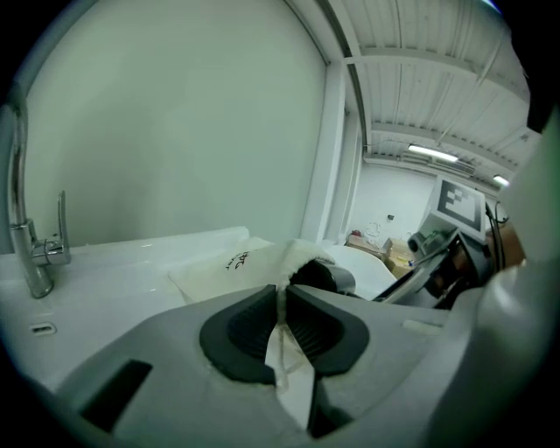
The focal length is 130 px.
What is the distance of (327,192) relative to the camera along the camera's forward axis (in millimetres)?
1064

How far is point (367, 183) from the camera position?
3260 millimetres

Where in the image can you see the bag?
(235,268)

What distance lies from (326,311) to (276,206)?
0.729m

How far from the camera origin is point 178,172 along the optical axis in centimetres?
32.1

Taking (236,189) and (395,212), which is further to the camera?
(395,212)

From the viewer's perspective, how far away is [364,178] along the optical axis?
3296 mm

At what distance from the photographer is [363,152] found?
3.042 m

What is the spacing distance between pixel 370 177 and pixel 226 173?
4.051 meters

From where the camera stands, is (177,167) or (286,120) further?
(286,120)

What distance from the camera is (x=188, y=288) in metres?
0.184

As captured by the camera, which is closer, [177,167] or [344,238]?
[177,167]

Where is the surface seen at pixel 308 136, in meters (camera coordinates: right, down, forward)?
(0.215, -0.659, 0.889)

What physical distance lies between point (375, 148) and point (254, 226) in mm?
3982

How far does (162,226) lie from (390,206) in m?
4.351

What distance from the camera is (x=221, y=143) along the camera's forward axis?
409mm

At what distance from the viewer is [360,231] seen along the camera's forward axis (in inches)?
135.71

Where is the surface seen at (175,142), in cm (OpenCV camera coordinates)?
(-30.2, -23.2, 28.7)
